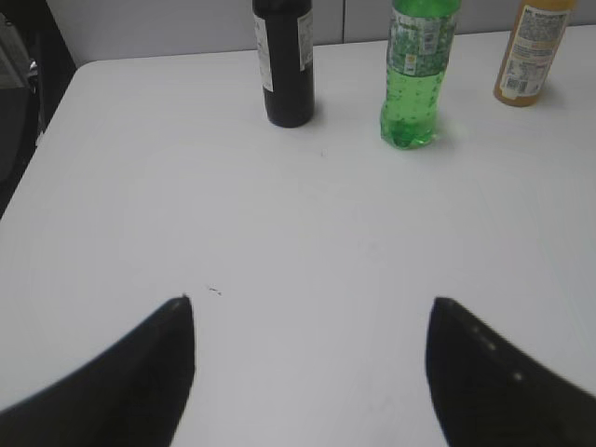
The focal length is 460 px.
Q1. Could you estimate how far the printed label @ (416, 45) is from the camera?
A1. 15.8 inches

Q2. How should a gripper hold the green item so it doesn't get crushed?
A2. Gently, around its sides

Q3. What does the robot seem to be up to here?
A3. Perhaps approaching containers on a table

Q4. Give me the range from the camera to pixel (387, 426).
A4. 11.8 inches

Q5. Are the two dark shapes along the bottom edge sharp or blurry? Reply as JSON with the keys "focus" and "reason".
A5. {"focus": "blurry", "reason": "their outlines are soft and smeared"}

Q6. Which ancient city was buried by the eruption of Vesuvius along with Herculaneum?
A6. Pompeii

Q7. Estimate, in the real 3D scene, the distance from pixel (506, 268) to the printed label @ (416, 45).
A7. 8.1 inches

